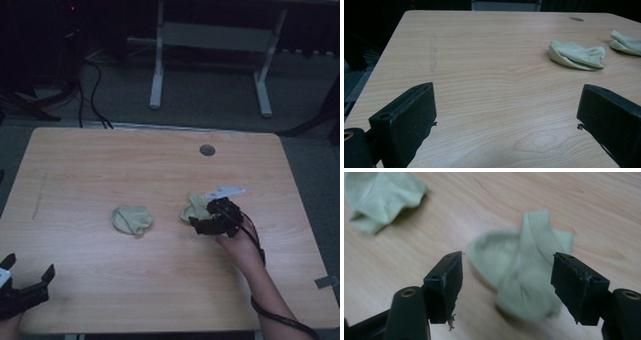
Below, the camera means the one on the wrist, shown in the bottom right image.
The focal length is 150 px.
Query: Quick sanity check: the pale green sock at (526, 273) more than 2 inches out from the camera?
Result: Yep.
Query: Quick sanity check: the surface at (594, 245) more than 10 inches out from the camera?
Result: Nope.
Query: Quick sanity check: the surface at (529, 192) more than 10 inches out from the camera?
Result: Nope.
Query: Quick sanity check: the surface at (623, 283) more than 10 inches out from the camera?
Result: Nope.
